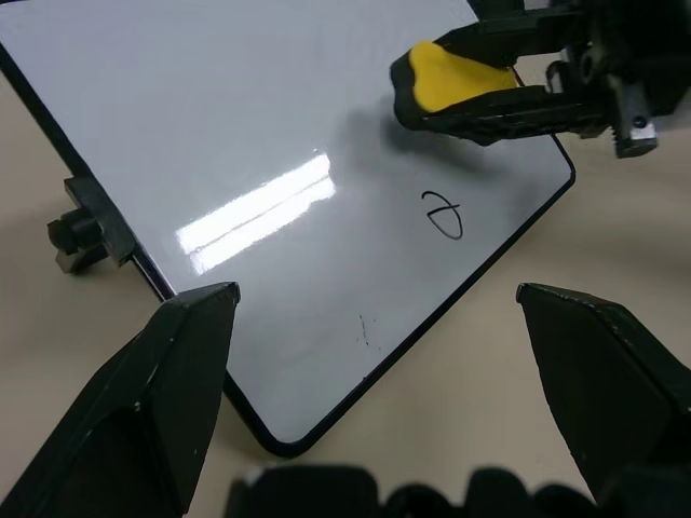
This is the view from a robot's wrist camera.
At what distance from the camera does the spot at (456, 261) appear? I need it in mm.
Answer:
223
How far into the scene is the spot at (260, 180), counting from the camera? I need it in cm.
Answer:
18
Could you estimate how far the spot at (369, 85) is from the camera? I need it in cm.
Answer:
23
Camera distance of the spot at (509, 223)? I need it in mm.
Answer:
251
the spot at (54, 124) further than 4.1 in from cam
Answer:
Yes
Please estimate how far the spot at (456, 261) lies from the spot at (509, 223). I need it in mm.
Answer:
53
